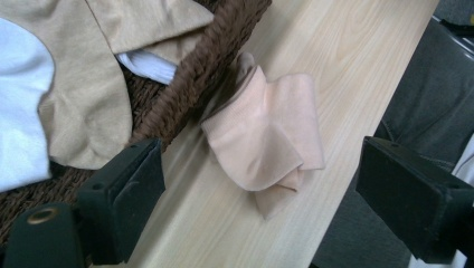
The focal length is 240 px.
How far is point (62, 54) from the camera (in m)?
0.183
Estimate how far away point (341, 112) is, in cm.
23.9
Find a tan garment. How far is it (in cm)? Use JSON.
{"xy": [84, 101], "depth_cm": 18.7}
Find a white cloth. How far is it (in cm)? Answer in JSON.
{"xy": [22, 101], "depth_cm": 17.3}
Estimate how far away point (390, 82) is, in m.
0.255
